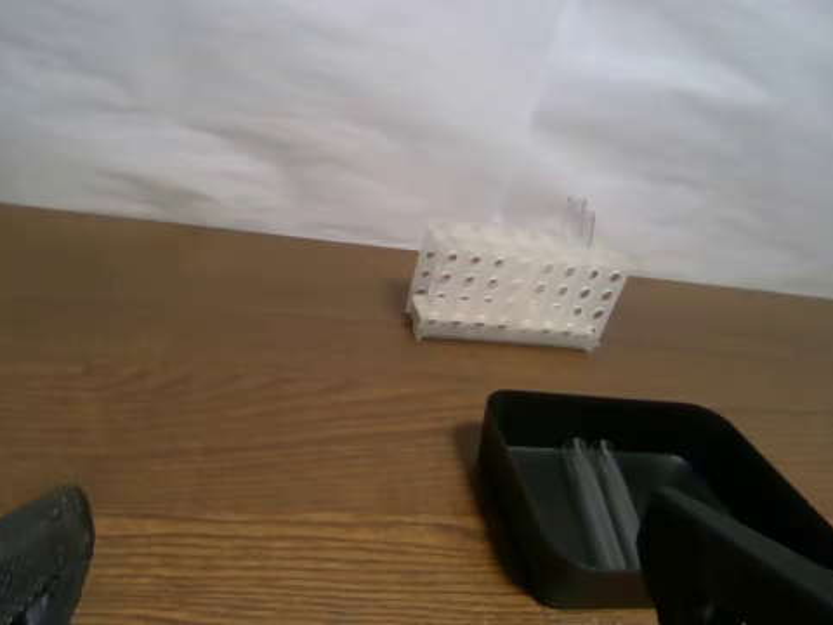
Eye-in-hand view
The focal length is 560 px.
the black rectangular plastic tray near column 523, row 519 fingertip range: 245 mm
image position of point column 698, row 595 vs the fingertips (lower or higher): lower
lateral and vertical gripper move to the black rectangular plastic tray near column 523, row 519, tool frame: right 79 mm, down 166 mm
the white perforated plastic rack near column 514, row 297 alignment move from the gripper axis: right 112 mm, down 138 mm
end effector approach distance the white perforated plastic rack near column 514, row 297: 394 mm
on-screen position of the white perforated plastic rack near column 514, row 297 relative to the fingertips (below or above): above
